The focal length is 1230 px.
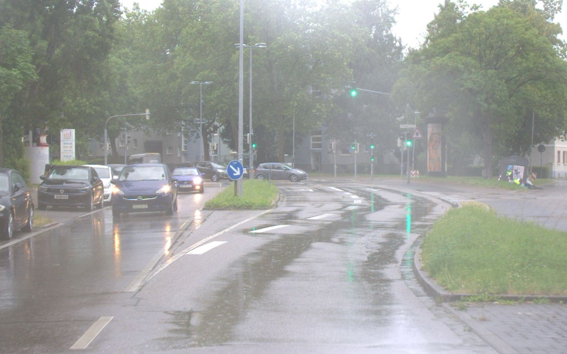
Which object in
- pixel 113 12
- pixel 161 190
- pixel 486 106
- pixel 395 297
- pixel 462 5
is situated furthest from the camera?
pixel 462 5

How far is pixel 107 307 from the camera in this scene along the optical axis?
1265 cm

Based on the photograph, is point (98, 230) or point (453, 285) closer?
point (453, 285)

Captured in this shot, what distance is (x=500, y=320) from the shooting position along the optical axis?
38.0ft

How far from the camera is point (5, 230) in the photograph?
23883 mm

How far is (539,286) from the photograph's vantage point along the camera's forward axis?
13573 millimetres

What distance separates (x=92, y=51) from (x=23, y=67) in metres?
31.8

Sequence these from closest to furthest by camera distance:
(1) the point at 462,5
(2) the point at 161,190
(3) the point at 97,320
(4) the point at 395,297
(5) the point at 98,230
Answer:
(3) the point at 97,320
(4) the point at 395,297
(2) the point at 161,190
(5) the point at 98,230
(1) the point at 462,5

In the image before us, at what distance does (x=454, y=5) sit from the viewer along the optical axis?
7498 centimetres

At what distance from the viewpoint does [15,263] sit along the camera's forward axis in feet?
78.5

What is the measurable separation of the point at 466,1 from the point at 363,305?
62.8 metres

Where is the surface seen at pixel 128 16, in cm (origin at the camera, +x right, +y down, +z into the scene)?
(-750, -775, 5969)

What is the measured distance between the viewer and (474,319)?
468 inches

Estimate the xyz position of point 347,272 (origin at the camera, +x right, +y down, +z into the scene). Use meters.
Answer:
(0.89, 1.31, 16.96)

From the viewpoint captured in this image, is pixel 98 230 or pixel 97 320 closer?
pixel 97 320

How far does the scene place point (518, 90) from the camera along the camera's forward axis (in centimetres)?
6964

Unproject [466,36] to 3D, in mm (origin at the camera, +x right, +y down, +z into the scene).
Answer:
(10760, -8195, 72187)

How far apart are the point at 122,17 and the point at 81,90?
405cm

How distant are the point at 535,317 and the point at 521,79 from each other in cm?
6290

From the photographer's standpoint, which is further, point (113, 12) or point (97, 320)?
point (113, 12)

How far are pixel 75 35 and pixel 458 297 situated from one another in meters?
46.0

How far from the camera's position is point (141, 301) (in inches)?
512

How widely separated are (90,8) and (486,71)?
939 inches
